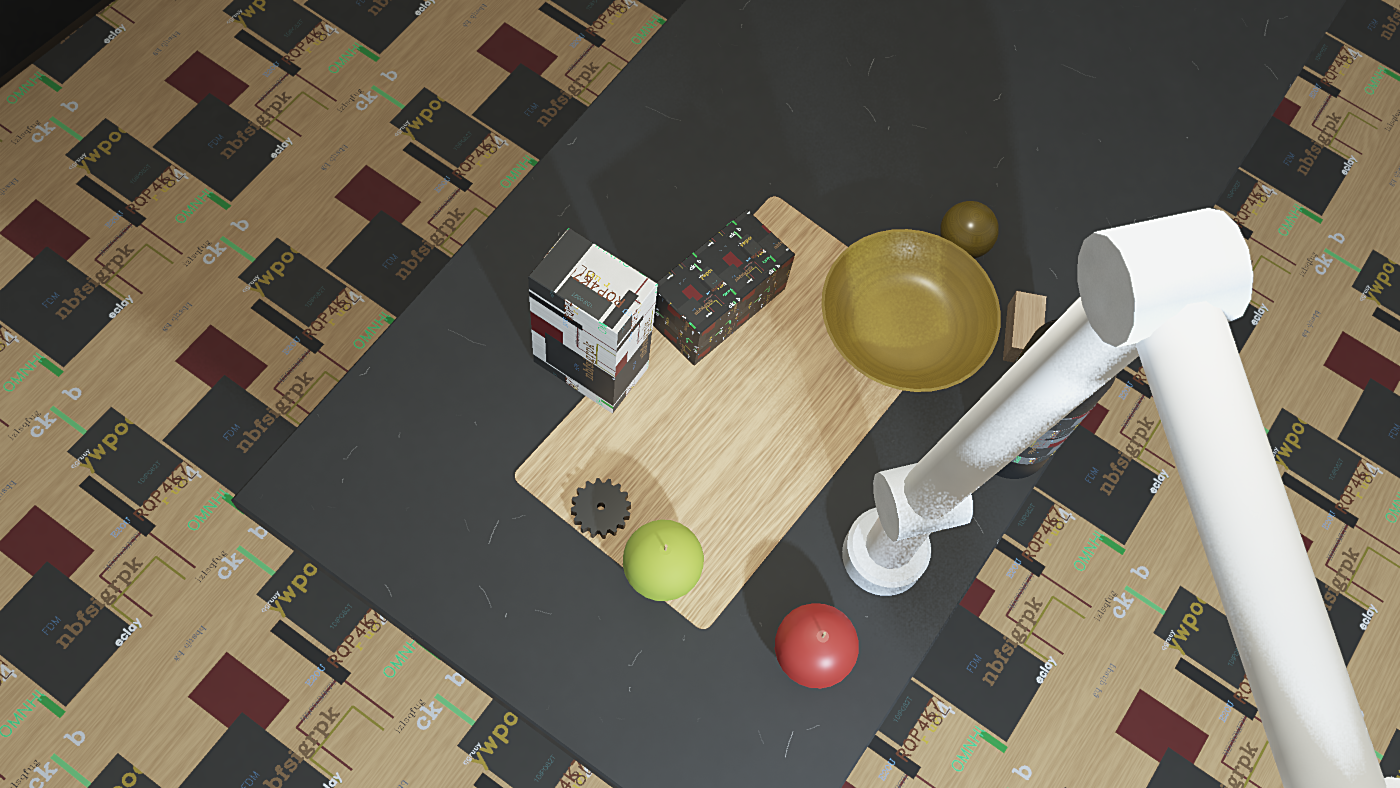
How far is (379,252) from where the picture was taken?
6.785ft

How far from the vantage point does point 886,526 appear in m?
1.15

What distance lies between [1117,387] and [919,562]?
93.5 cm

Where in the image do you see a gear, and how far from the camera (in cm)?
[596,516], 127.0 cm

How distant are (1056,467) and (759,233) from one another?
0.86 meters

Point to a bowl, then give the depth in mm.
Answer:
[911, 310], 1386 mm

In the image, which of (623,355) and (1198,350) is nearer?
(1198,350)

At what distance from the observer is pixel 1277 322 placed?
214.2 cm

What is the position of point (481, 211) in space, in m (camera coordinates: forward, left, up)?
(2.108, 0.323, 0.270)

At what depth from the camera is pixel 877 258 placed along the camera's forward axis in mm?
1390

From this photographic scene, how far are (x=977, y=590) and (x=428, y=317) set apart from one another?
3.054ft

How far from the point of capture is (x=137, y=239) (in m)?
2.04

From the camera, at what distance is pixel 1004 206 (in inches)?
57.02

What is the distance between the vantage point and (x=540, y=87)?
7.225 ft

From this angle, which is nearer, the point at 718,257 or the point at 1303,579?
the point at 1303,579

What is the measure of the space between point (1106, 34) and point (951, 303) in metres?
0.39

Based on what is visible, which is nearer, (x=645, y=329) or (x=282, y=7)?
(x=645, y=329)

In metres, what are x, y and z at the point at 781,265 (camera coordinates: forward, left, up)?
(1.317, -0.075, 0.119)

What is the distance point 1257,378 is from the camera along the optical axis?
2.10m
